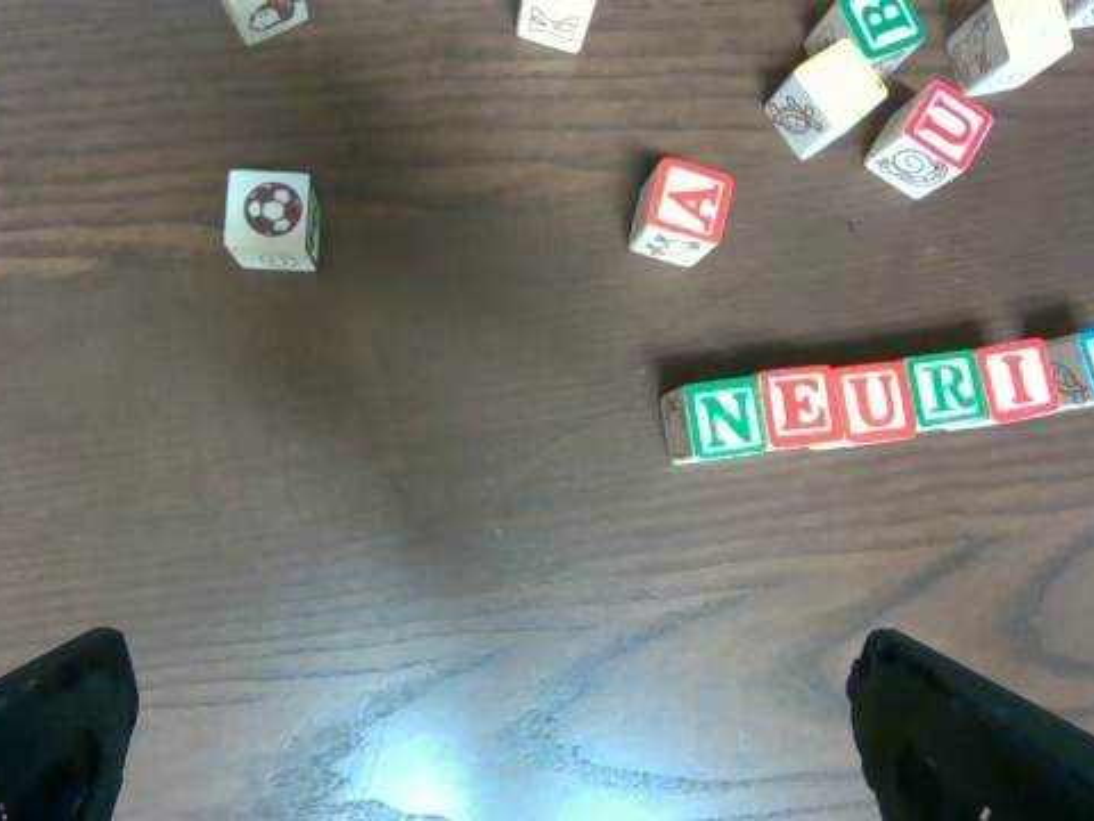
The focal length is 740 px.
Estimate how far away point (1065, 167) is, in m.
0.344
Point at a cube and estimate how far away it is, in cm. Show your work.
Position in the image: (828, 94)
Edge pixels: (800, 65), (848, 129)
Size in pixels = sqrt((848 - 800)^2 + (129 - 65)^2) = 80 px
True size ≈ 3.2 cm
Depth = focal length * true size / size in pixels = 740 * 3.2 / 80 = 29.6 cm
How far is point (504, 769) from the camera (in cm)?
29.1
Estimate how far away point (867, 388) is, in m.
0.291
